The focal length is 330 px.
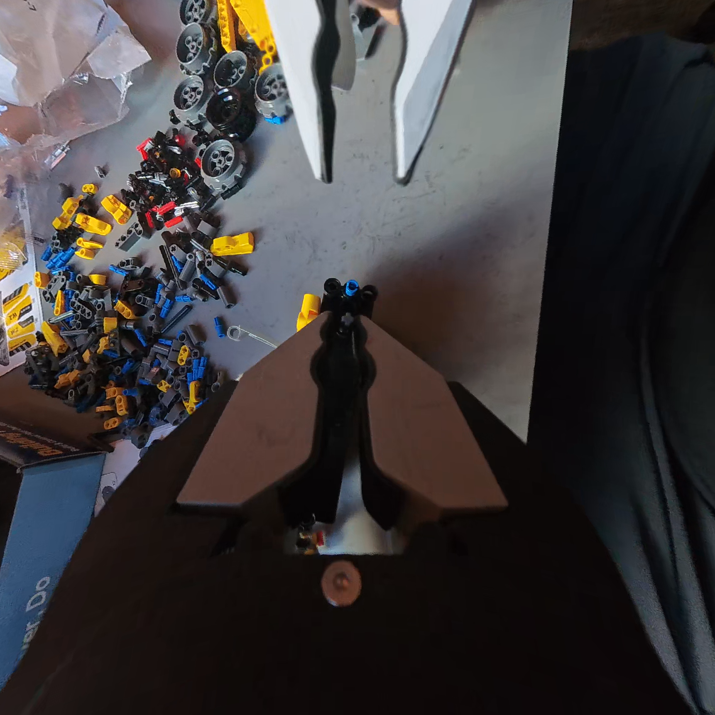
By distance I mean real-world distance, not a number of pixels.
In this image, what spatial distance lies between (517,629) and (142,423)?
0.276m

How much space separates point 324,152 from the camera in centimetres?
13.3

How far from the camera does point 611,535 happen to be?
0.229 meters

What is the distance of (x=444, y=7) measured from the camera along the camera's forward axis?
10.3cm

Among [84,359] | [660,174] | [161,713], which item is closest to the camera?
[161,713]

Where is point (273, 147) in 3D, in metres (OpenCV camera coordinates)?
(-0.064, -0.159, 0.245)

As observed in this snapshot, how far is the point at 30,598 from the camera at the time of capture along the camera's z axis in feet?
0.739

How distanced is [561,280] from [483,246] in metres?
0.107

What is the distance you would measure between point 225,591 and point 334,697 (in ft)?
0.064

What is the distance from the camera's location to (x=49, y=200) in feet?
1.022

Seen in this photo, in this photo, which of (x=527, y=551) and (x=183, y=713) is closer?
(x=183, y=713)

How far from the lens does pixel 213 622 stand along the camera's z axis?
4.6 cm

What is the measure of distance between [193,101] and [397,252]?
21.4 centimetres

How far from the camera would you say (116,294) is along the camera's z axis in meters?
0.269

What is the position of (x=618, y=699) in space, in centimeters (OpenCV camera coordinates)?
(3.1, 4.0, 4.2)

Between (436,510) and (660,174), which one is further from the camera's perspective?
(660,174)

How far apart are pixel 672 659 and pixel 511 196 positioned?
0.969ft

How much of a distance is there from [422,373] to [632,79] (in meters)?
0.331

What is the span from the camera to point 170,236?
0.260 metres

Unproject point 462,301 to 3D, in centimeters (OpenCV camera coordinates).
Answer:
(6.1, -3.3, 19.7)

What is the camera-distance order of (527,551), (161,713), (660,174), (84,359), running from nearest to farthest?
(161,713), (527,551), (660,174), (84,359)

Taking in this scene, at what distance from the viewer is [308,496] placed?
7.4cm

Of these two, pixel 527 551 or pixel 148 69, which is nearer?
pixel 527 551
